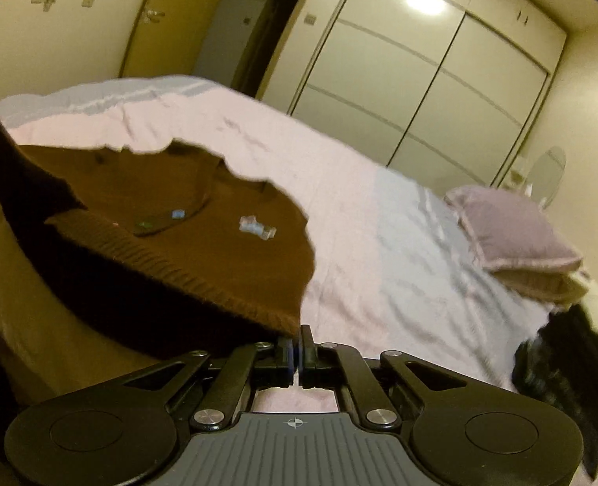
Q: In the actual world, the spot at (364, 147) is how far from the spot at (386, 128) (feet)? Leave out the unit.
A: 0.7
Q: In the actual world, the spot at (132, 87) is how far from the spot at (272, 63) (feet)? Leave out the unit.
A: 4.1
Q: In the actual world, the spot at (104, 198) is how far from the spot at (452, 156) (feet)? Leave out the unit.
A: 6.6
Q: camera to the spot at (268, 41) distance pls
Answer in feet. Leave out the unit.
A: 7.2
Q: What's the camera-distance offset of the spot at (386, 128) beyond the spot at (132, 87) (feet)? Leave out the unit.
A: 3.3
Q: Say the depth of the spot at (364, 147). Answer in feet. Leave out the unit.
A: 6.3
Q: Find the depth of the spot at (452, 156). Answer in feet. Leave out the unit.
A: 5.8
